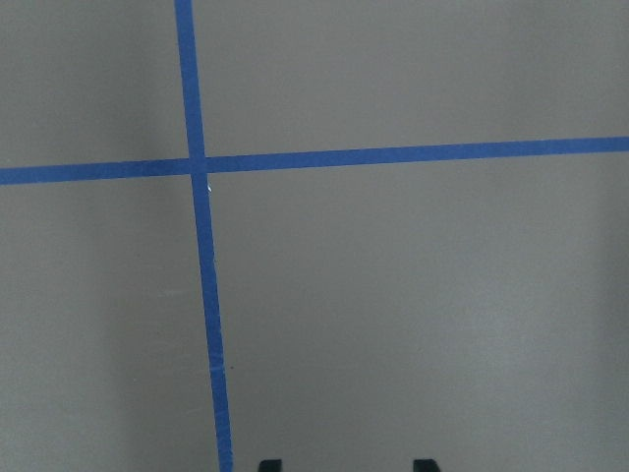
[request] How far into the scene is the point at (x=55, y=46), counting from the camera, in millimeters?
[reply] 271 millimeters.
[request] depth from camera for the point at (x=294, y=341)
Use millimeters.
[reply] 317 millimeters.
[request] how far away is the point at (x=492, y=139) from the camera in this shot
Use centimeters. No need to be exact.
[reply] 31 centimeters.
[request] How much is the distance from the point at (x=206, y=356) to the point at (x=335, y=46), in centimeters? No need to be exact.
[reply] 22 centimeters.
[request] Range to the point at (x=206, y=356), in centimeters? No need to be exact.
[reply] 31 centimeters.
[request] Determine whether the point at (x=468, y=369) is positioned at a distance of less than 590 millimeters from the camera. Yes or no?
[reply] Yes.
